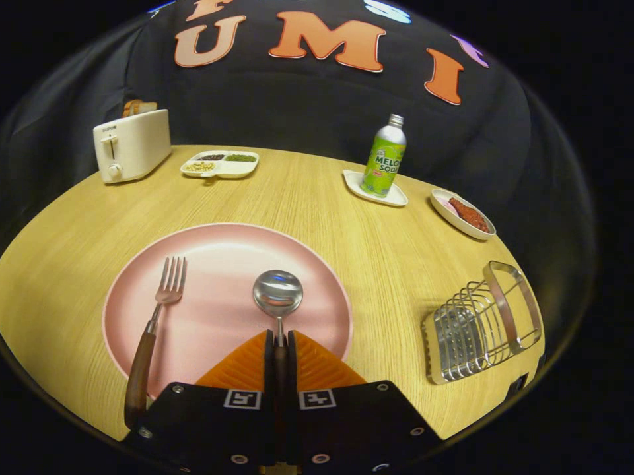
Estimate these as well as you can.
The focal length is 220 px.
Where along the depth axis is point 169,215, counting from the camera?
0.247m
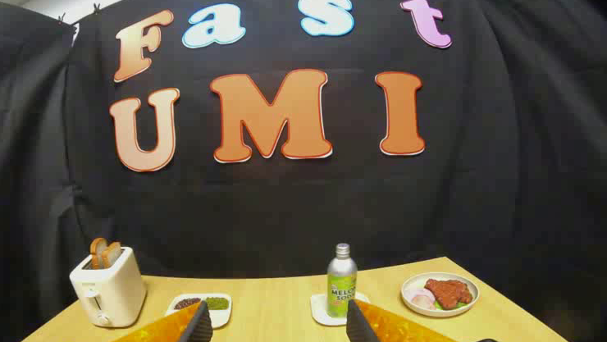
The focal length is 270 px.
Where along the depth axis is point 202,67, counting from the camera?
0.768m
